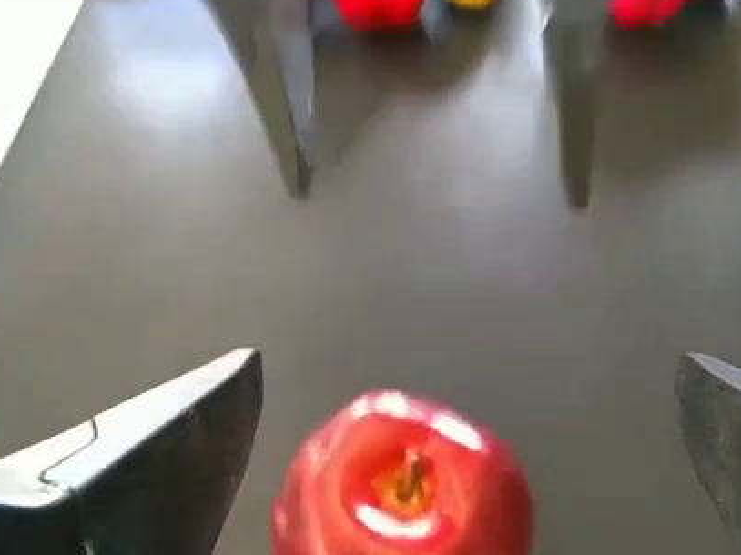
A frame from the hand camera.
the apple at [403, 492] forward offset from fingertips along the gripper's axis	0.024 metres.
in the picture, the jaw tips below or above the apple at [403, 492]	Above.
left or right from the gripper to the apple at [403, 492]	Left.
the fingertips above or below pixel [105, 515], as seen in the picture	Above.
